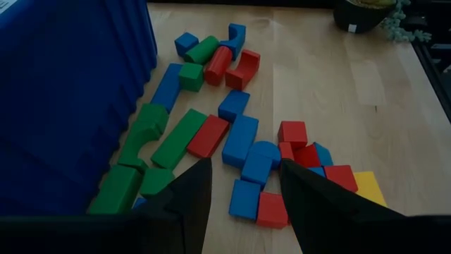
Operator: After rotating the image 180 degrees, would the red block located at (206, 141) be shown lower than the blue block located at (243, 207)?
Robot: Yes
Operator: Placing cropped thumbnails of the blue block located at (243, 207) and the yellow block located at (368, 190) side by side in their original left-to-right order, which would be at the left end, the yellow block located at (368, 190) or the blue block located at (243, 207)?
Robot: The blue block
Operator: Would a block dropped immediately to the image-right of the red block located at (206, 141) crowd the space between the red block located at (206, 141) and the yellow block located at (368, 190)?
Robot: Yes
